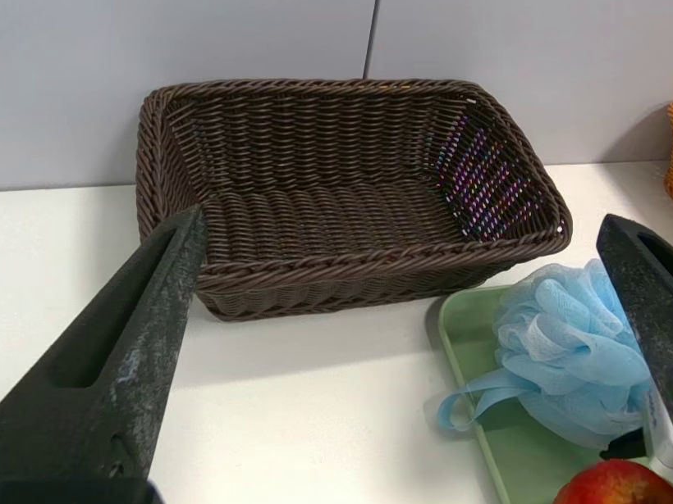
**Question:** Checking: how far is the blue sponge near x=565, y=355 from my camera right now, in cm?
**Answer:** 31.4 centimetres.

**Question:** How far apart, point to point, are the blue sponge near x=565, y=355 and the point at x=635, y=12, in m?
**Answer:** Somewhere around 0.332 metres.

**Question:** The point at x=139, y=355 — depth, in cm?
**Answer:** 8.4 centimetres from the camera.

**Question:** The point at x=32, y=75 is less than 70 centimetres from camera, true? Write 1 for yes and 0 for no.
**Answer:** 1

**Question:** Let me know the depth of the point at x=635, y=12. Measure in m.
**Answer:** Around 0.450 metres.

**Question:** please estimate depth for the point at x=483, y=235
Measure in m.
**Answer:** Close to 0.453 metres.

